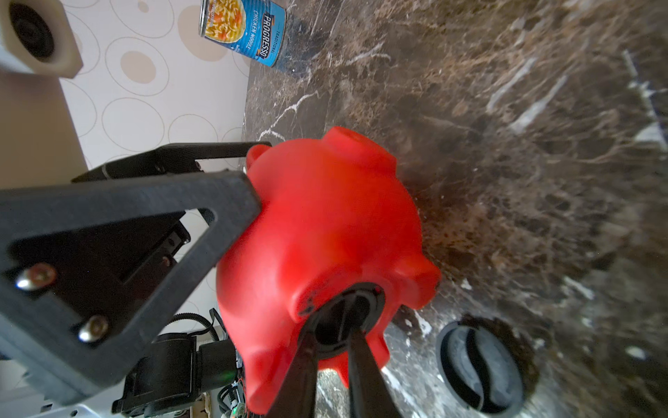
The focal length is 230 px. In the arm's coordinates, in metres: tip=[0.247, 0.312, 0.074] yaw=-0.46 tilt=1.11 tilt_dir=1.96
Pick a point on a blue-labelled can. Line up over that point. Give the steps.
Blue-labelled can: pixel (244, 25)
Spot straight below the gripper: (333, 341)
Offset right in the image ≈ -0.231 m
Offset up in the image ≈ 0.334 m
Image right, in the arm's axes = (cos(yaw), sin(yaw)) = (cos(-0.46), sin(-0.46)) = (0.896, -0.444)
Image up, in the arm's axes = (-sin(yaw), cos(yaw)) = (0.444, 0.896)
Move = offset right · image right + offset up · image up = -0.231 · (0.896, -0.444) + 0.334 · (0.444, 0.896) = (-0.059, 0.402) m
Goal = tip + move = (0.247, 0.312) + (-0.059, 0.402) = (0.188, 0.714) m
Distance to move = √((-0.059)² + 0.402²) = 0.406 m
Lined up before moving (within 0.02 m)? 0.406 ≥ 0.02, so no
